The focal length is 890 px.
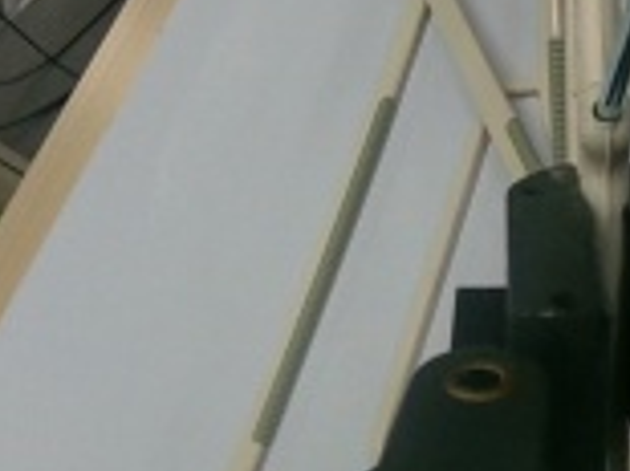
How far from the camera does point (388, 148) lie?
1.217 ft

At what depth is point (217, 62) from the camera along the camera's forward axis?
48.8 cm

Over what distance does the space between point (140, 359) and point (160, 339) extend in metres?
0.012

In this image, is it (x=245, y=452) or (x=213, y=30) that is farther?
(x=213, y=30)

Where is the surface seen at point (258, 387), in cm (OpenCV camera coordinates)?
(-1.9, 5.7, 34.9)

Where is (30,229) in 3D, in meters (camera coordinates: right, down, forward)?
(-0.157, -0.005, 0.557)

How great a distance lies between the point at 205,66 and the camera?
19.43 inches

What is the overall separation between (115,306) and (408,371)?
0.566 ft

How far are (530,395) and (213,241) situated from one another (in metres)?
0.349

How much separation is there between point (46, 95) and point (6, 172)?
1.173 ft

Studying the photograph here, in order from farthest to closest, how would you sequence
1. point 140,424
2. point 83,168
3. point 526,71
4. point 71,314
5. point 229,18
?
point 83,168, point 229,18, point 71,314, point 140,424, point 526,71

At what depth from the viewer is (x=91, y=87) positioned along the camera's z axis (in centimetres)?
60.7

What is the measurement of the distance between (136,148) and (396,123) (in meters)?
0.170

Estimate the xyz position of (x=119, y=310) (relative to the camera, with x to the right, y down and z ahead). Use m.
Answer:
(-0.083, 0.033, 0.428)

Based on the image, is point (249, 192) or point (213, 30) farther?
point (213, 30)

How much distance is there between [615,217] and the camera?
4.02 inches

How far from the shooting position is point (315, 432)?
321 mm

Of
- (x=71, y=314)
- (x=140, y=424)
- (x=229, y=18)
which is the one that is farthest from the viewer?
(x=229, y=18)

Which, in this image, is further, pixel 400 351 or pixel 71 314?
pixel 71 314

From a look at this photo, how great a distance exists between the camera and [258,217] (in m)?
0.401

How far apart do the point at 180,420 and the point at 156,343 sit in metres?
0.044

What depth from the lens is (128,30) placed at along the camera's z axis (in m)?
0.621

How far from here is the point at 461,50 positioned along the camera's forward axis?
36.2 centimetres
